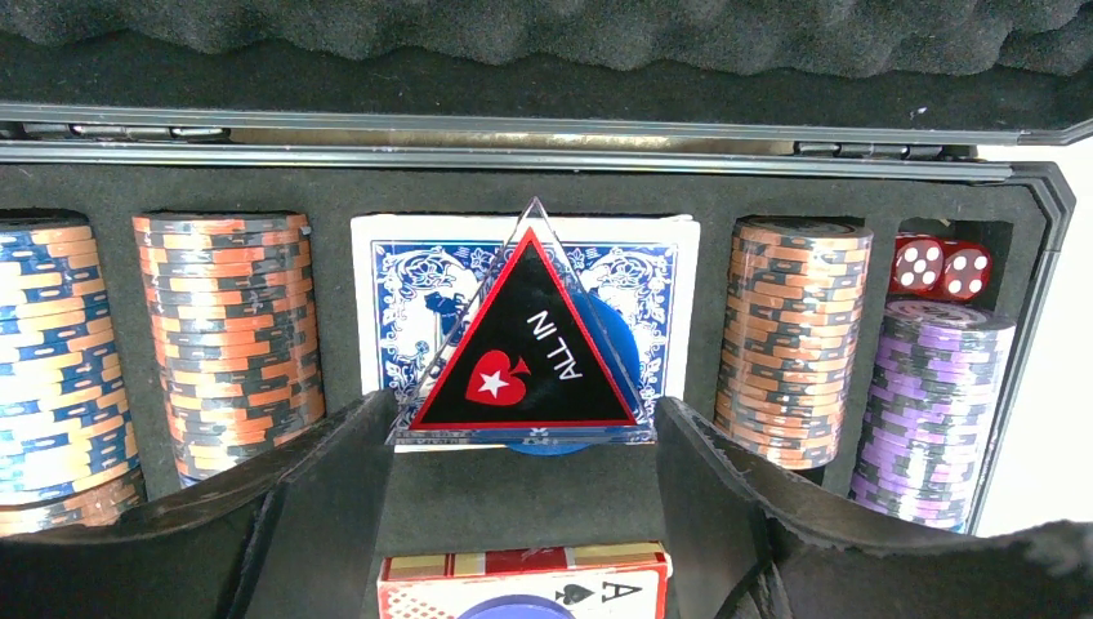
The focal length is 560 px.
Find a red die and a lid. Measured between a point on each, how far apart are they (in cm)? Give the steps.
Red die: at (920, 254), depth ~ 17.2 cm
Lid: at (913, 71), depth ~ 15.4 cm
Offset in the image plane ~ 5.1 cm
Depth offset = 17.2 - 15.4 = 1.8 cm
Total distance = sqrt(offset in the image plane**2 + depth offset**2) = sqrt(5.1**2 + 1.8**2) = 5.4 cm
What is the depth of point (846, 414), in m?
0.177
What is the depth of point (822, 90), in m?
0.149
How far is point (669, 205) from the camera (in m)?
0.152
